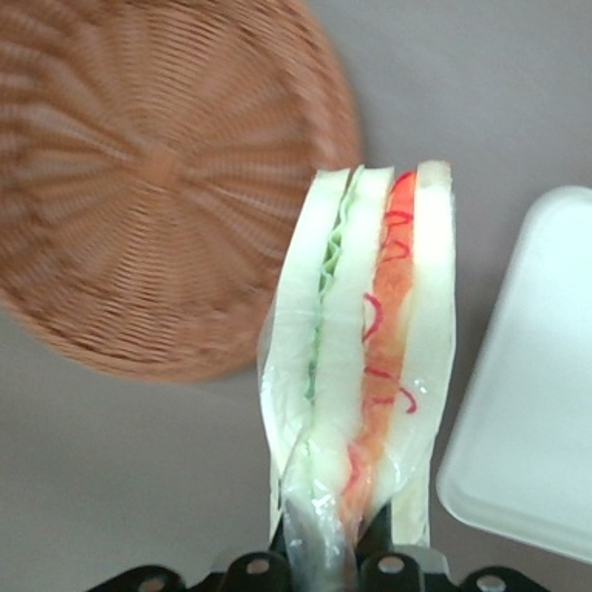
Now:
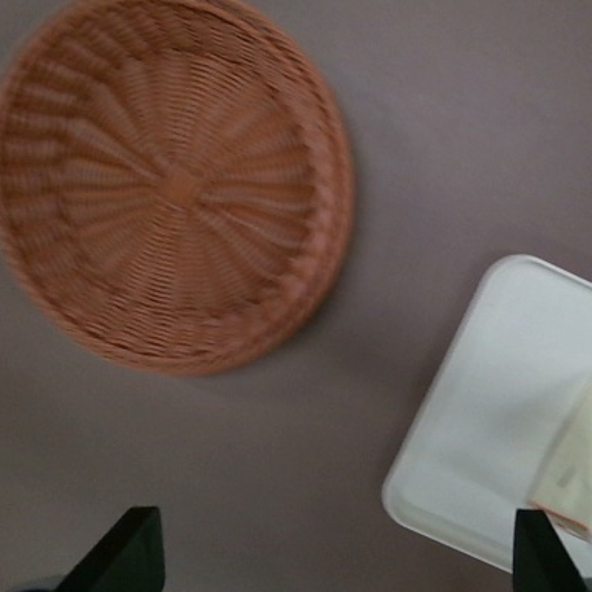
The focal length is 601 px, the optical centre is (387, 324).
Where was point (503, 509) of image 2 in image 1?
[580, 493]
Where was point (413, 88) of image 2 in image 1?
[413, 7]
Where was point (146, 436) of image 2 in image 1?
[164, 454]
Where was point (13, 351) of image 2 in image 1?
[8, 377]
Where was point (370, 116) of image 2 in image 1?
[366, 49]
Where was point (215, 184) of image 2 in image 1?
[198, 156]
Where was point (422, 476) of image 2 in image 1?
[481, 464]
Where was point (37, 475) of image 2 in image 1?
[55, 509]
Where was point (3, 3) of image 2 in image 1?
out of view
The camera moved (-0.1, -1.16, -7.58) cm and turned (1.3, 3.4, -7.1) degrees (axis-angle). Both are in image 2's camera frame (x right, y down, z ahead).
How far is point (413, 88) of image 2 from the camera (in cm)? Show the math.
In image 1: (413, 7)
Lens distortion: small
Without the rotation = (413, 7) rotated by (-1.3, -3.4, 7.1) degrees = (415, 28)
Disparity in y = 28 - 88 = -60 px
Pixels from centre = 28 - 324 = -296 px
Depth = (focal length * move down - pixels from centre * move ahead) / disparity = (601 * (-1.16) - (-296) * (-7.58)) / (-60) = (-697.16 - 2243.68) / (-60) = -2940.84 / (-60) = 49.0 cm
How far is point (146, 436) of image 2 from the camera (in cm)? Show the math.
In image 1: (164, 454)
Lens distortion: small
Without the rotation = (164, 454) rotated by (-1.3, -3.4, 7.1) degrees = (106, 440)
Disparity in x = 106 - 146 = -40 px
Pixels from centre = 106 - 387 = -281 px
Depth = (focal length * move right - pixels from centre * move ahead) / disparity = (601 * (-0.1) - (-281) * (-7.58)) / (-40) = (-60.1 - 2129.98) / (-40) = -2190.08 / (-40) = 54.8 cm
